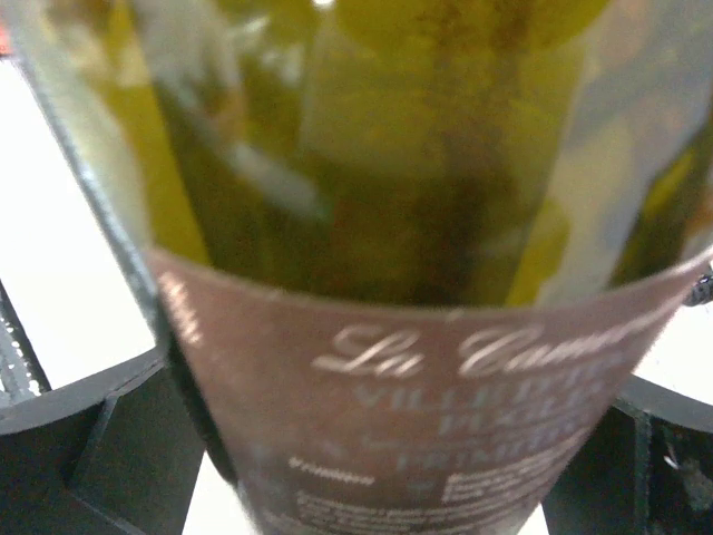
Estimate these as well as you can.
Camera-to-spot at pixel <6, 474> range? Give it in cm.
6.2

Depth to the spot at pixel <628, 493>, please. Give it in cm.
7.6

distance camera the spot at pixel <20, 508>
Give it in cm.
6.5

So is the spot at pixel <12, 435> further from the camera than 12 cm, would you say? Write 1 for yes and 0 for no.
0

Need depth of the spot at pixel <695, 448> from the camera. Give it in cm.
6.0

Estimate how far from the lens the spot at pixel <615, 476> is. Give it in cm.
8.1

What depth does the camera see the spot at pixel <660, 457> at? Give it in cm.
6.8

